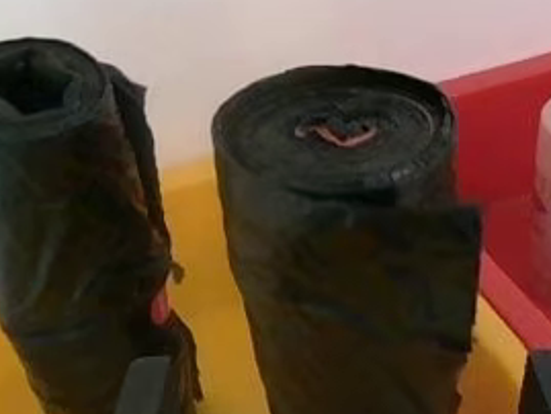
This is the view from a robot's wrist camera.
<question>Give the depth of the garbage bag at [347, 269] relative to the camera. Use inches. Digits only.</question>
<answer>5.8</answer>
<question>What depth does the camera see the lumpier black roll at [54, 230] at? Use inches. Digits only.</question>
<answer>7.9</answer>
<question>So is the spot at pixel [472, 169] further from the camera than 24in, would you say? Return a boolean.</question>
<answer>false</answer>
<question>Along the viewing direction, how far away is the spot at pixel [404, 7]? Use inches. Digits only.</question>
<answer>13.7</answer>
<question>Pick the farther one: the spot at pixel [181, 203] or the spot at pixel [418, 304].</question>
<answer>spot at pixel [181, 203]</answer>
